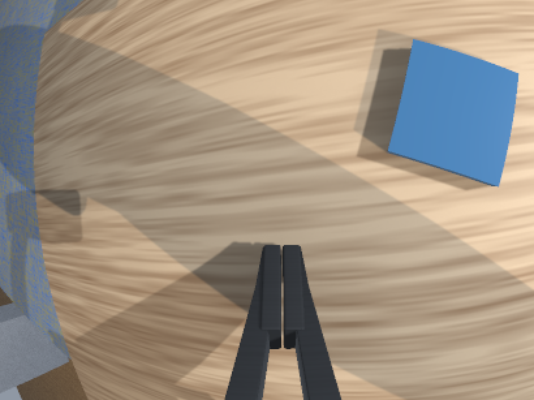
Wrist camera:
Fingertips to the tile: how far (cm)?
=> 9.4 cm
